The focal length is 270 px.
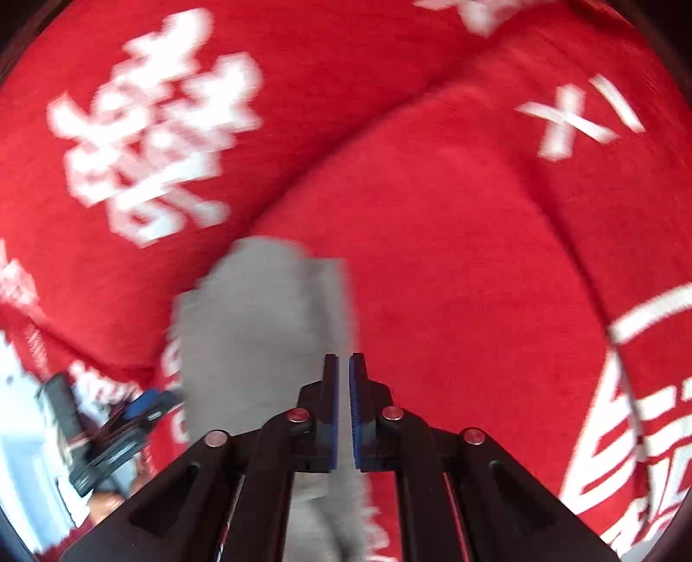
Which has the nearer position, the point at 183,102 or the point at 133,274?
the point at 183,102

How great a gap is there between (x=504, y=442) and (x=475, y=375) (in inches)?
1.80

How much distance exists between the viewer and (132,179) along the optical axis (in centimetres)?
17.3

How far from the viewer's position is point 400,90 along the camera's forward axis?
18.6cm

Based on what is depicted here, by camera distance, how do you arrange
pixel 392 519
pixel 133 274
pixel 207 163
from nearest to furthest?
pixel 392 519
pixel 207 163
pixel 133 274

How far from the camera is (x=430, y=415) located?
0.457 ft

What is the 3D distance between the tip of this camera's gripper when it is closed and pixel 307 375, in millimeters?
68

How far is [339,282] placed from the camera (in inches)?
7.68

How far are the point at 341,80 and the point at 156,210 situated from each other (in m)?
0.212

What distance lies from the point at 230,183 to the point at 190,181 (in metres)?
0.040

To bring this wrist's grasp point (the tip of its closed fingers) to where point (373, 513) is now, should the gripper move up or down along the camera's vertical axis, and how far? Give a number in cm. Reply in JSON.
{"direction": "down", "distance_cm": 12.0}

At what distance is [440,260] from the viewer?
0.163 m

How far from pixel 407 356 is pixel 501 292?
0.070m

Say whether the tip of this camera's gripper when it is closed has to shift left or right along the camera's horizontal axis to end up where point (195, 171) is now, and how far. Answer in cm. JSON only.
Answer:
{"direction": "left", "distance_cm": 13.1}

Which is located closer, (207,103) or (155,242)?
(207,103)

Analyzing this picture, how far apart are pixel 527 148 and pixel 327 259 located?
173mm

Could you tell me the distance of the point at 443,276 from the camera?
0.159 metres

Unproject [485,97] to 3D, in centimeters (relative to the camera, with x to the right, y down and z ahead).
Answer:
(11.1, -15.1, 14.0)

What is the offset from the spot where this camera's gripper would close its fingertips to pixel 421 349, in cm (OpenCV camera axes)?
(4.8, -0.3, 2.5)

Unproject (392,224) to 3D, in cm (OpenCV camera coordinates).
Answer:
(3.8, -5.1, 18.7)

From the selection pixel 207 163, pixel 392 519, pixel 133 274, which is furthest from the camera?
pixel 133 274

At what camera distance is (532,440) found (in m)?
0.105

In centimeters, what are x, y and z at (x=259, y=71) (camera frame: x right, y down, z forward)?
(-6.2, -17.0, 14.3)

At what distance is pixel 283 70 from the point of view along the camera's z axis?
148 mm

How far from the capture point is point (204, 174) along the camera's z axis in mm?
203

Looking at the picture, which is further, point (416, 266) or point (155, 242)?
point (155, 242)

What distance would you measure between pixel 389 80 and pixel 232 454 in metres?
0.270
